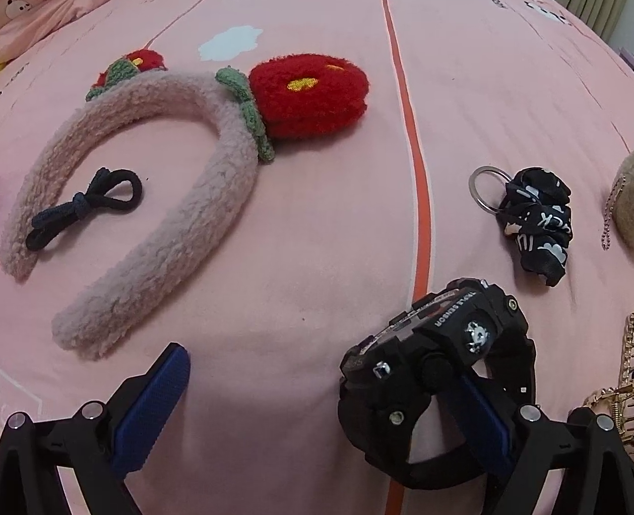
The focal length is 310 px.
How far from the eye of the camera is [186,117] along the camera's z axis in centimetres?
16.2

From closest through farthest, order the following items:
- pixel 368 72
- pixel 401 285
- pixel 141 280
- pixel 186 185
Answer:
1. pixel 141 280
2. pixel 401 285
3. pixel 186 185
4. pixel 368 72

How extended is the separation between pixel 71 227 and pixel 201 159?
83 millimetres

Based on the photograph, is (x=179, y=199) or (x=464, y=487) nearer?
(x=464, y=487)

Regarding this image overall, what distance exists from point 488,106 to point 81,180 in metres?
0.275

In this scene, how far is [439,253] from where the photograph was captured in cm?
12.3

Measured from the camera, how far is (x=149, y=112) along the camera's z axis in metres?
0.162

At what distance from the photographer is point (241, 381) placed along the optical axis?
102 millimetres

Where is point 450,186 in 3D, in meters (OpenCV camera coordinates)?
(0.066, -0.035, 0.140)

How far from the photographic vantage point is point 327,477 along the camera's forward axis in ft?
0.284

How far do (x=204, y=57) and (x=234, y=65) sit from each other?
3.9cm

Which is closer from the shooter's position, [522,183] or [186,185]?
[522,183]

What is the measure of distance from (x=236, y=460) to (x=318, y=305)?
0.216 ft

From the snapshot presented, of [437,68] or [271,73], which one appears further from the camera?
[437,68]

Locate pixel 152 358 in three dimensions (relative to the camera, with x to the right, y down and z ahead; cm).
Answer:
(-6.4, 3.9, 10.4)

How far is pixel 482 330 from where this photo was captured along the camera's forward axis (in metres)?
0.067

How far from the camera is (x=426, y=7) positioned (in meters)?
0.274

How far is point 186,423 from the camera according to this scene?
9.4 cm

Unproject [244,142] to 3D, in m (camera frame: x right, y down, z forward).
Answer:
(-0.030, -0.048, 0.120)

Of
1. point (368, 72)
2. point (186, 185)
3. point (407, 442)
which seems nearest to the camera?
point (407, 442)

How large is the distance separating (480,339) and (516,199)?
3.44 inches

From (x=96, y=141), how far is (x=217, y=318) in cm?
15.6

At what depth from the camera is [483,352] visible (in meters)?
0.066
